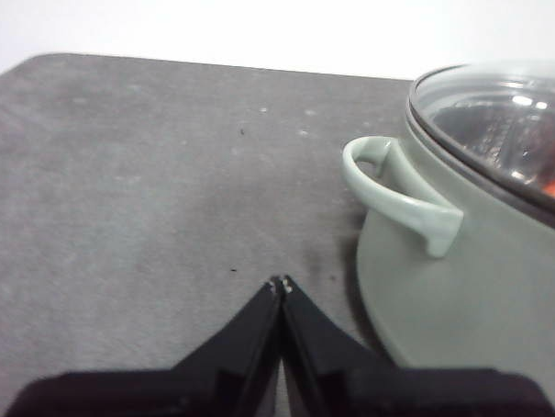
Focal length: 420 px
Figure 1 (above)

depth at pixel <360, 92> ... 67.8cm.
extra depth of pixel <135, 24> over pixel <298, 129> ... 16.8cm.
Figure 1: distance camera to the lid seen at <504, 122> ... 30.2cm.
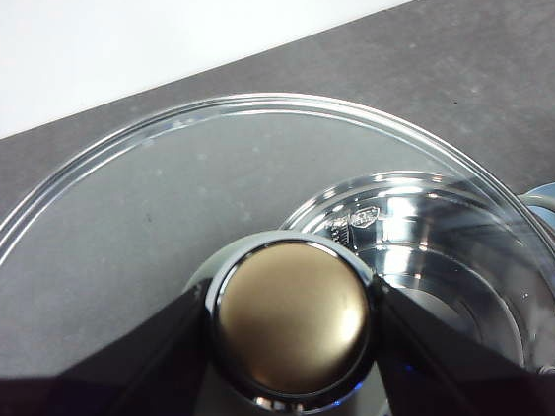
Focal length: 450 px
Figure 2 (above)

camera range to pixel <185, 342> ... 10.0cm.
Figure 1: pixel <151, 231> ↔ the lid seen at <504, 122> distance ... 27.8cm.
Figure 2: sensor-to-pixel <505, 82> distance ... 66.6cm.
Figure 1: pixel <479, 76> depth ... 28.7cm.
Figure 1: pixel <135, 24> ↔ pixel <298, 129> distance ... 37.5cm.
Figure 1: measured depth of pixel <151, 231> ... 33.2cm.
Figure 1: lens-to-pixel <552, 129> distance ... 30.2cm.
